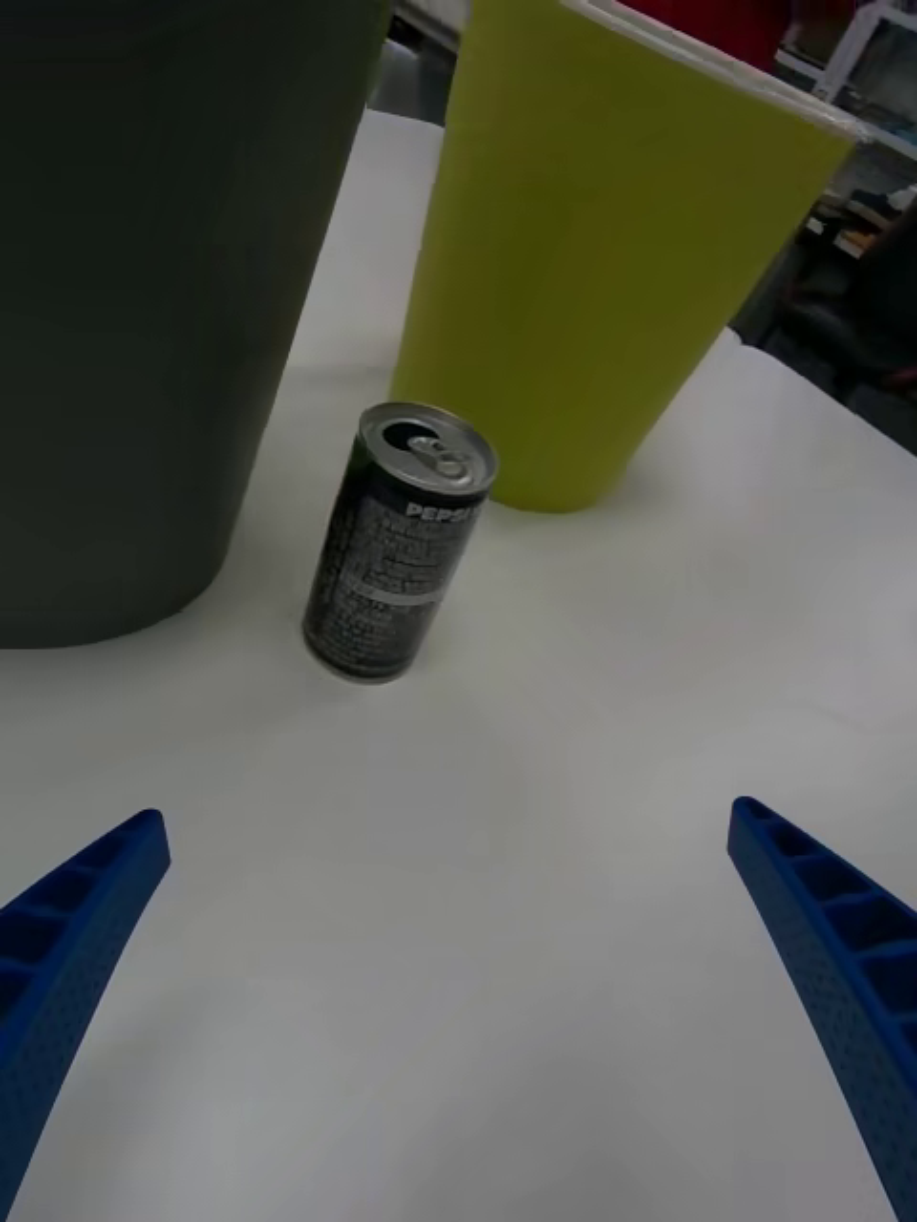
* **breadth of the small silver-gray can:** 5.0 cm
* **Distance (the green bin located at 612,251, the gray bin located at 155,289):** 21.8 cm
* **farther object (the green bin located at 612,251 | the small silver-gray can):** The green bin
* **the small silver-gray can major axis length:** 11.5 cm
